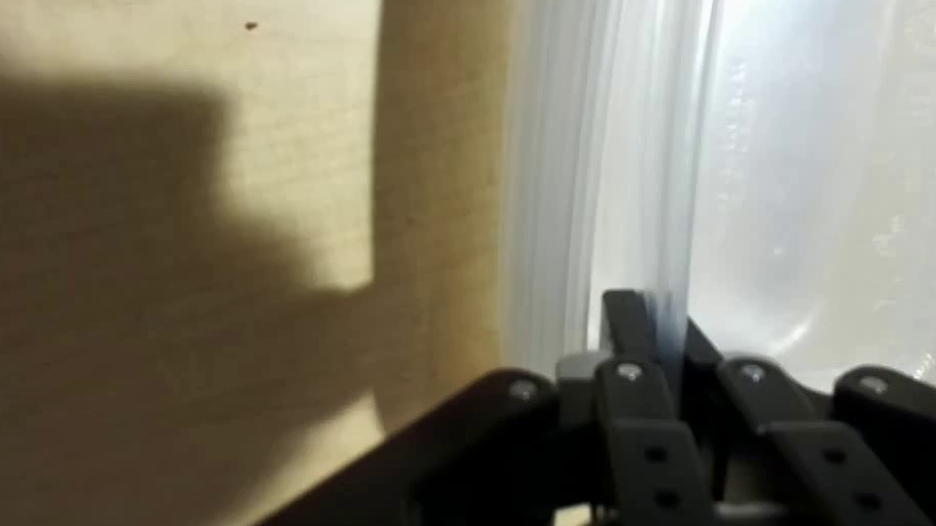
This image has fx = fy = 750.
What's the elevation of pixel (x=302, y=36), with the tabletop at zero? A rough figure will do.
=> 0 cm
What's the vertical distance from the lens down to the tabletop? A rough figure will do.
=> 21 cm
